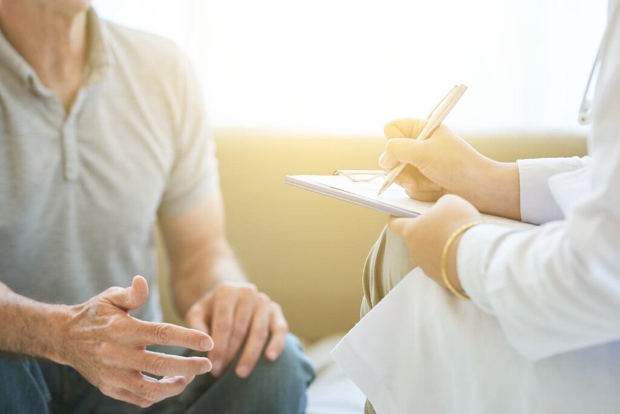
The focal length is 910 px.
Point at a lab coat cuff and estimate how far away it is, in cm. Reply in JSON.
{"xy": [478, 260], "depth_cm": 83.0}
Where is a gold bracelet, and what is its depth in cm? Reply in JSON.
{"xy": [445, 258], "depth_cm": 85.8}
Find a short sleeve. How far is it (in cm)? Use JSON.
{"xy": [189, 145], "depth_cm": 150.7}
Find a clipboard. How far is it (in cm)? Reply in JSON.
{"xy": [369, 197], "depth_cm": 92.5}
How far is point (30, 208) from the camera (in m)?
1.267
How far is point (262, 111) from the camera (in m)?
1.804
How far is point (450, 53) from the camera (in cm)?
171.5
